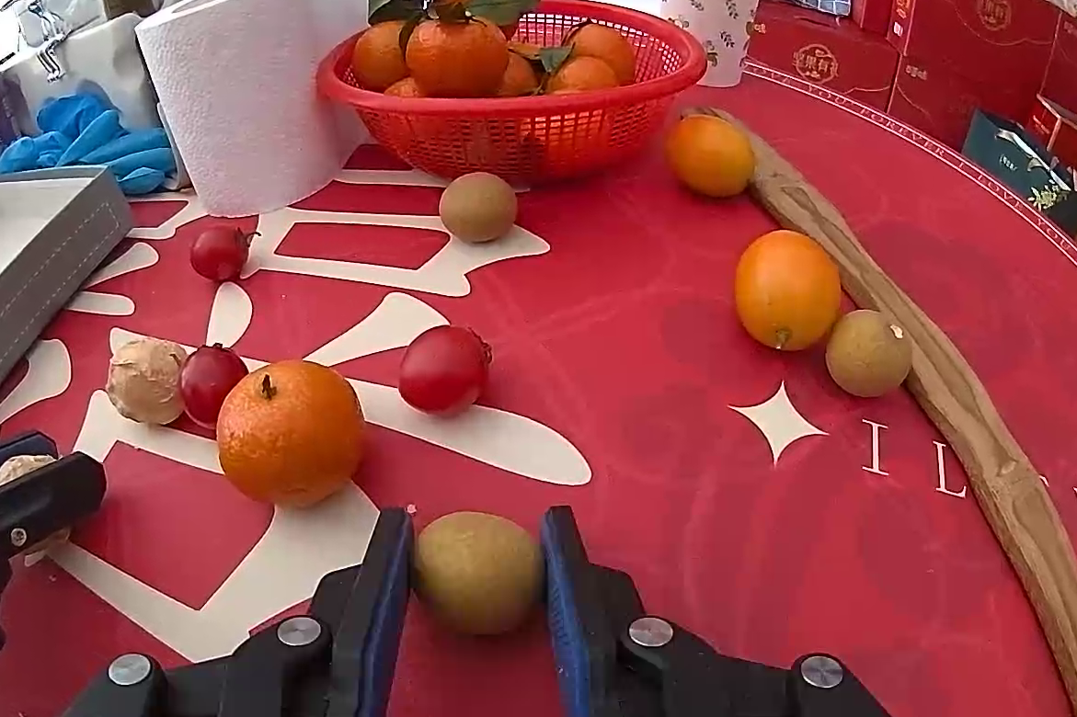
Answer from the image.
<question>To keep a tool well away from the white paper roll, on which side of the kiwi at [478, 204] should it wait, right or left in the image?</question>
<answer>Right</answer>
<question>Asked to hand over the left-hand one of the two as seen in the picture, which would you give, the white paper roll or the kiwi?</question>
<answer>The white paper roll</answer>
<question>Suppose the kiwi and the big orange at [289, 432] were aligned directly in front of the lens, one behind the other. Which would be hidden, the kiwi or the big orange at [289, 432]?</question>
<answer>The kiwi</answer>
